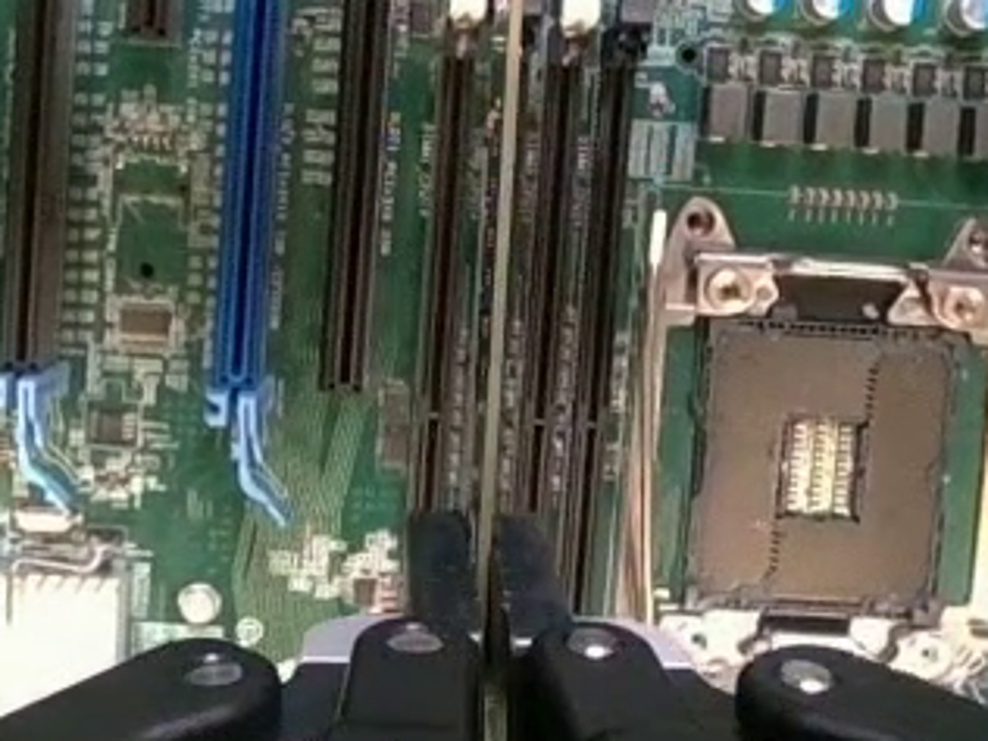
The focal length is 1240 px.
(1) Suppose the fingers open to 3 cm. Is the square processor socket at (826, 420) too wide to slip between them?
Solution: yes
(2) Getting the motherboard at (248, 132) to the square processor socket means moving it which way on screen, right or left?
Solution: right
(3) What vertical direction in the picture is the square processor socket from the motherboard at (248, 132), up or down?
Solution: down
